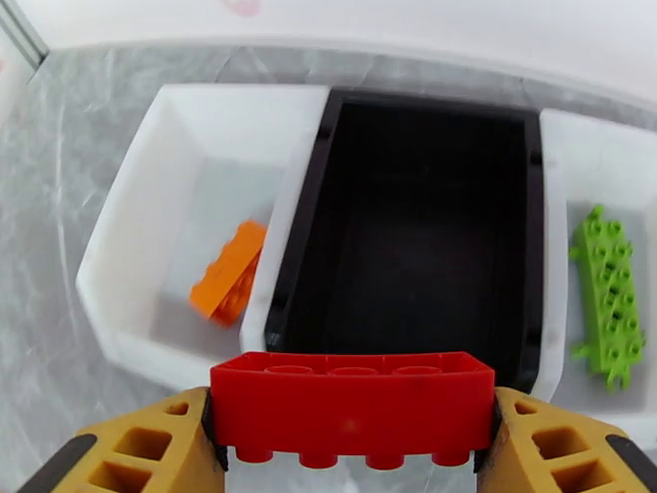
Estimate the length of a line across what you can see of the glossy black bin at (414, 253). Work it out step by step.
True size ≈ 11.7 cm
Edges: (296, 214), (542, 253)
Apparent size = √((542 − 296)² + (253 − 214)²) = 249 px
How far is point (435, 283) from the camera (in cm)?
25.2
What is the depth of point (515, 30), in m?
0.311
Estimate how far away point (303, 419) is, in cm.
8.1
